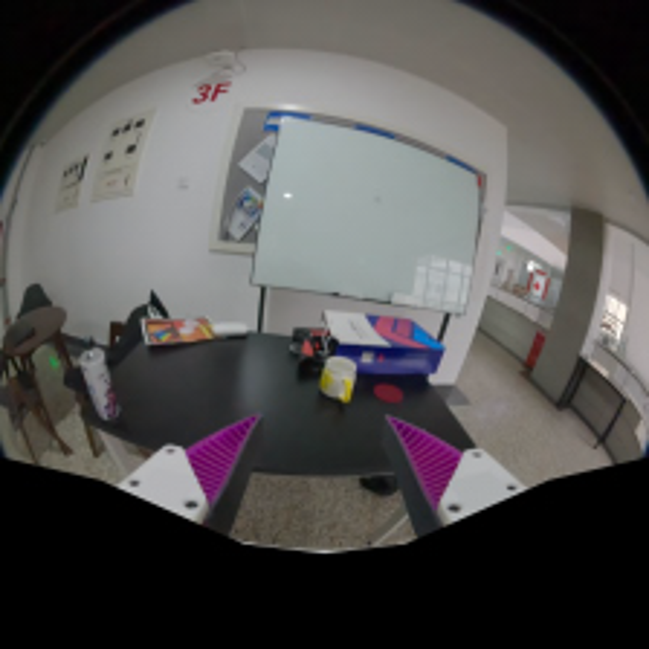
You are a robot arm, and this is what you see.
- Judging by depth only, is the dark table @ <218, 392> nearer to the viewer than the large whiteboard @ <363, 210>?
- yep
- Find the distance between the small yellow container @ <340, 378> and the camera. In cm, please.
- 62.4 cm
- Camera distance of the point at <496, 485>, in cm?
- 6.2 cm
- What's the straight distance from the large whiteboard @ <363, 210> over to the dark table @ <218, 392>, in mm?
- 1019 mm
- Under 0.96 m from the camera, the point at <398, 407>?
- yep
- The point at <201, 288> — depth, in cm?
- 157.3 cm
